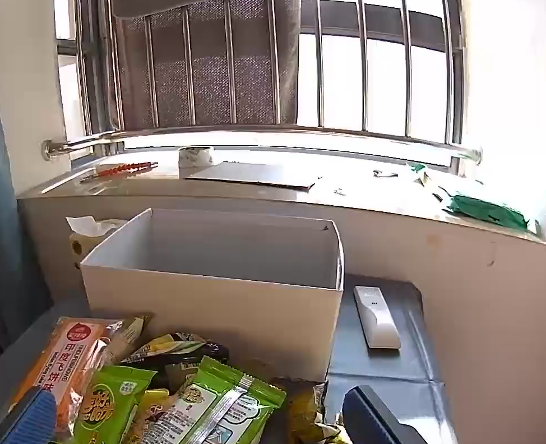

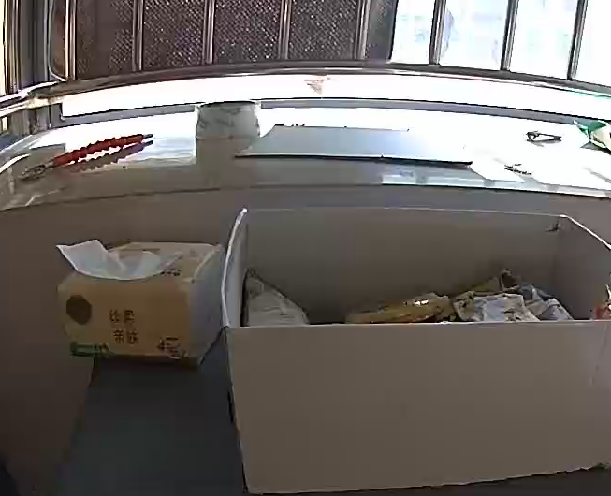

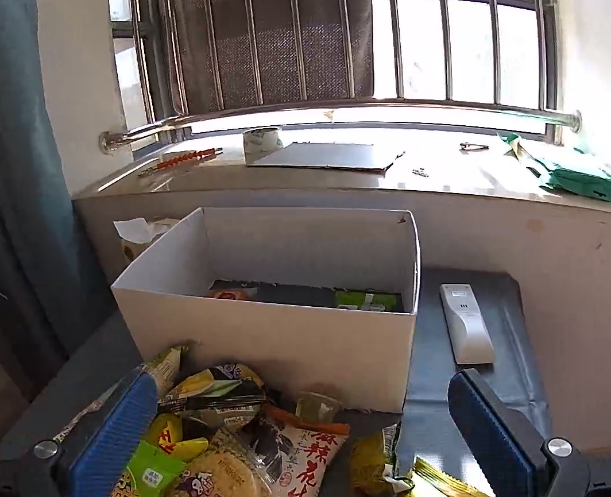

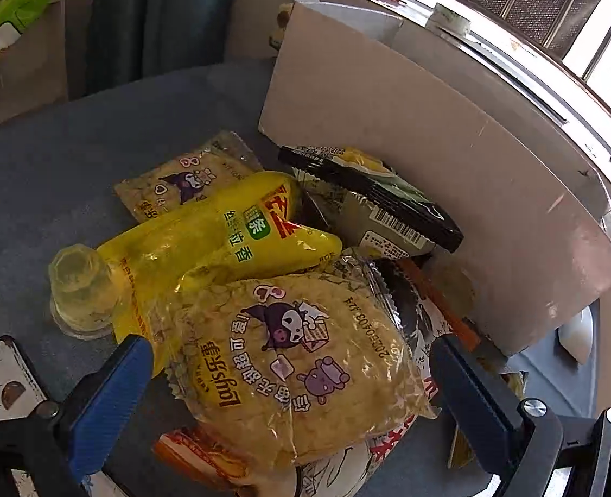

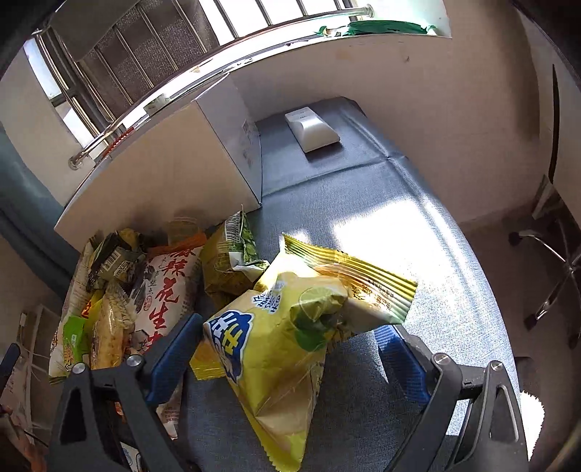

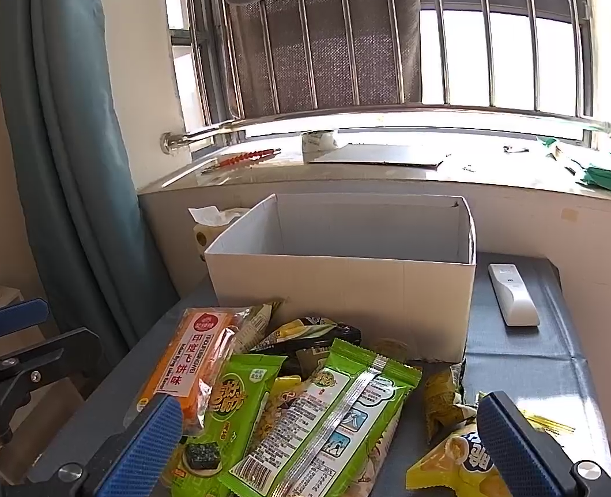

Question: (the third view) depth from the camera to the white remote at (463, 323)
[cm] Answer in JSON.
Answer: {"answer_cm": 36.4}

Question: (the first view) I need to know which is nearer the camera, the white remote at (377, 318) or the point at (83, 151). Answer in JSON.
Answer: {"answer": "white remote at (377, 318)"}

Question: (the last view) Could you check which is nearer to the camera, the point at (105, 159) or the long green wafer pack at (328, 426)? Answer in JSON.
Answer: {"answer": "long green wafer pack at (328, 426)"}

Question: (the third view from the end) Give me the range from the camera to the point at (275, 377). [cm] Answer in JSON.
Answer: {"answer_cm": 10.5}

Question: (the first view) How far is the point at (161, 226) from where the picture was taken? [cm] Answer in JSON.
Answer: {"answer_cm": 53.8}

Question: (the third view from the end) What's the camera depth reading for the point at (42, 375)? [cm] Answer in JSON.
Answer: {"answer_cm": 11.4}

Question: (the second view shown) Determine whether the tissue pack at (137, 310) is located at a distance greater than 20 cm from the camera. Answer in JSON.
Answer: {"answer": true}

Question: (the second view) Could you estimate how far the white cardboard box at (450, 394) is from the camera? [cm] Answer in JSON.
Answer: {"answer_cm": 31.3}

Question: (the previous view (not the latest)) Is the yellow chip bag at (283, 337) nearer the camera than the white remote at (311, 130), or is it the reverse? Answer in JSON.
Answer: {"answer": "yellow chip bag"}

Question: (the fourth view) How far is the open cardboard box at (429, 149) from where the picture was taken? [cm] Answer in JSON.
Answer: {"answer_cm": 18.6}

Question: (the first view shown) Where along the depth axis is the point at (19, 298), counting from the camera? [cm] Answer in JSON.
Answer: {"answer_cm": 63.7}

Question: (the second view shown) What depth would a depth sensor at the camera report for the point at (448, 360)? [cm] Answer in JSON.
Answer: {"answer_cm": 30.3}

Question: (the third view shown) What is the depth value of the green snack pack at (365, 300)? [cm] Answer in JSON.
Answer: {"answer_cm": 44.5}

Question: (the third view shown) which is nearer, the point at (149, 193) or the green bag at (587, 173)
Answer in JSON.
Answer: {"answer": "green bag at (587, 173)"}

